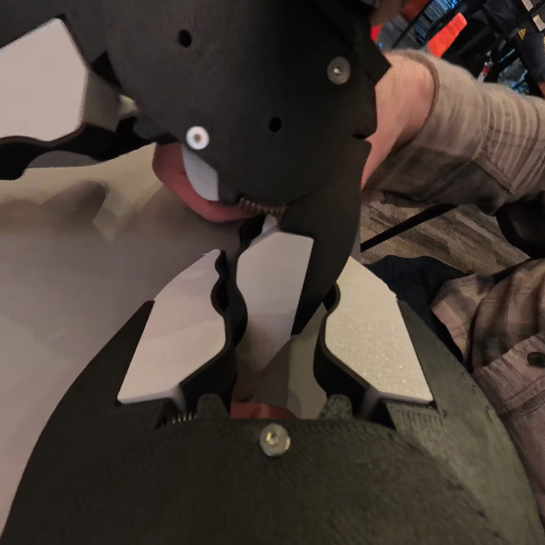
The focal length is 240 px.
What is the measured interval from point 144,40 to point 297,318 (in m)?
0.093

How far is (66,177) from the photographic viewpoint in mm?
130

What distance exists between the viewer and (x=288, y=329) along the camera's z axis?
0.097m

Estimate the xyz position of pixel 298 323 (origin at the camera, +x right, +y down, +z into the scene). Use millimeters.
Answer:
(10, 20, 96)

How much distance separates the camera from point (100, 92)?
7.6 centimetres

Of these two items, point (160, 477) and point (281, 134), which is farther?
point (281, 134)

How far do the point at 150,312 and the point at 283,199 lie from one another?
0.196 ft

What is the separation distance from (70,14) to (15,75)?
0.079 feet

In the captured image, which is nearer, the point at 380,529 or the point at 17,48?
the point at 380,529

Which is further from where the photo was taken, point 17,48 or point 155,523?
point 17,48

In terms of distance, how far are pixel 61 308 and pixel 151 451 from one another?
0.324 feet

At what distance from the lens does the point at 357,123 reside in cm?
6.9

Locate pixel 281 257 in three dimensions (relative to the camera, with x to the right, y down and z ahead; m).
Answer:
(0.003, -0.006, 0.086)

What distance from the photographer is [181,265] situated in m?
0.143

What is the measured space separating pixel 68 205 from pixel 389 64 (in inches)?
5.97

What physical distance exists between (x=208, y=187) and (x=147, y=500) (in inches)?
2.96

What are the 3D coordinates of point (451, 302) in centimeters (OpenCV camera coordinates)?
(19.3, 3.2, 25.9)

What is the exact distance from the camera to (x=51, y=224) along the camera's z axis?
121mm

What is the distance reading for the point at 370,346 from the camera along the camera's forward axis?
0.072m

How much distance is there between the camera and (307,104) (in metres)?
0.066

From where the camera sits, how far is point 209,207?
12.8 centimetres
